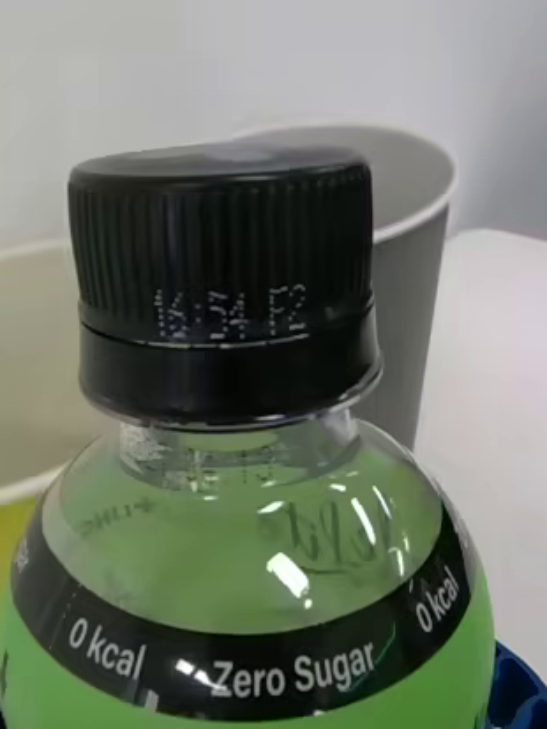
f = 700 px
Compute the depth of the spot at pixel (57, 232) in camera coordinates. Roughly is fine.
Answer: Roughly 43 centimeters.
Measure the spot at pixel (57, 232) to the spot at pixel (503, 126), straight line. Roughly is fine.
Answer: Roughly 57 centimeters.
Please report the distance between the lens and the spot at pixel (7, 396). Roughly is fine.
Answer: Roughly 42 centimeters.
